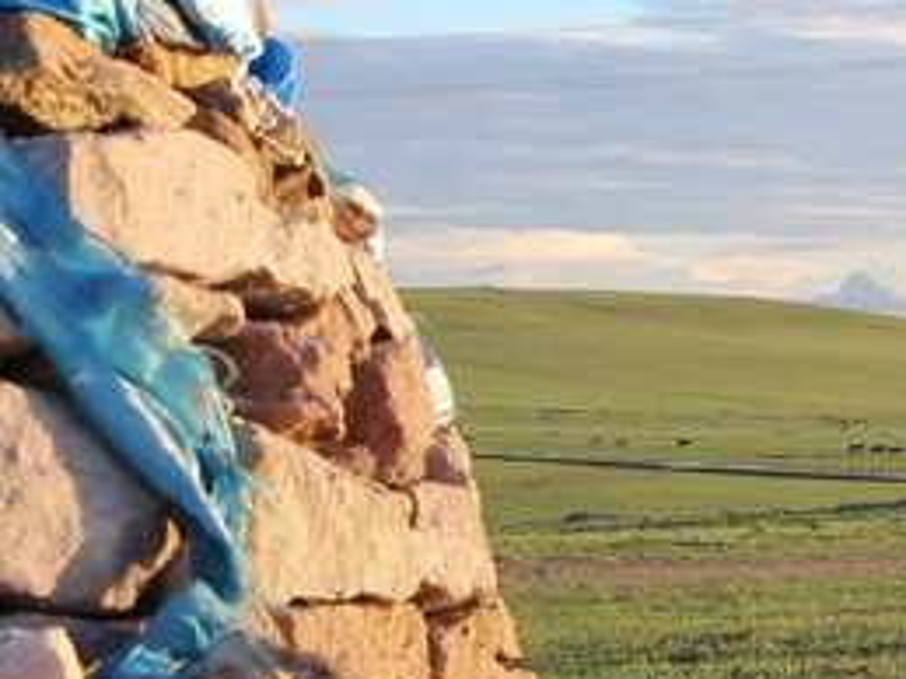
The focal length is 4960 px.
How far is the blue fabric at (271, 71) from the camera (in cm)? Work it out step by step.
Edges: (278, 36), (278, 103)
Actual span ≈ 26.1 cm
Apparent span = 103 − 36 = 67 px
Distance = focal length × actual span ÷ apparent span = 4960 × 26.1 ÷ 67 = 1932.2 cm
